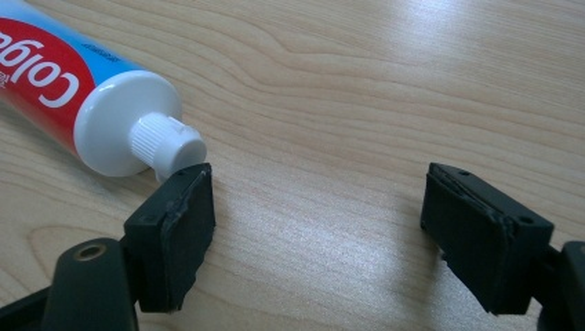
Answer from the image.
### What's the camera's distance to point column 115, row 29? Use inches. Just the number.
6.3

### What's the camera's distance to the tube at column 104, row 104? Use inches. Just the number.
3.4

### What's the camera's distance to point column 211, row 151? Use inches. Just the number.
4.8

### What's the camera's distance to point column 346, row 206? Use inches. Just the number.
4.4

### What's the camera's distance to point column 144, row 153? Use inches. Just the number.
3.7

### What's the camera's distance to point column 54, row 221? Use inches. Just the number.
4.3

